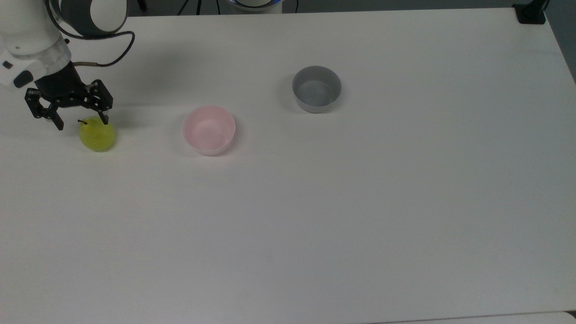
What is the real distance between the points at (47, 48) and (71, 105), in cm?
15.4
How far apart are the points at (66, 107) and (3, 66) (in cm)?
14.6
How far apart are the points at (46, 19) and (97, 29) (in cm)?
9.3
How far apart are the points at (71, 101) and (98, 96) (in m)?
0.05
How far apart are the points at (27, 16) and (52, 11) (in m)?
0.05
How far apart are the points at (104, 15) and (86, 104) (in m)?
0.23
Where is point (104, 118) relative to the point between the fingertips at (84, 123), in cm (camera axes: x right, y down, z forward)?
5.0, -0.9, -1.5
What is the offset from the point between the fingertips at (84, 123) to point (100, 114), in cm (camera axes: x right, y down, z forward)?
4.8, -1.7, -2.9
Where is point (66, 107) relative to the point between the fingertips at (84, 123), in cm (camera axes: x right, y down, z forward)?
-0.6, -2.7, -5.8
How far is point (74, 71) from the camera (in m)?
0.75
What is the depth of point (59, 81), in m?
0.72
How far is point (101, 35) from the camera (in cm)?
65.3
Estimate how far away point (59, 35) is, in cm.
68.6
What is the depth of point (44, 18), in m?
0.64
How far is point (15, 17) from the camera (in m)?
0.60
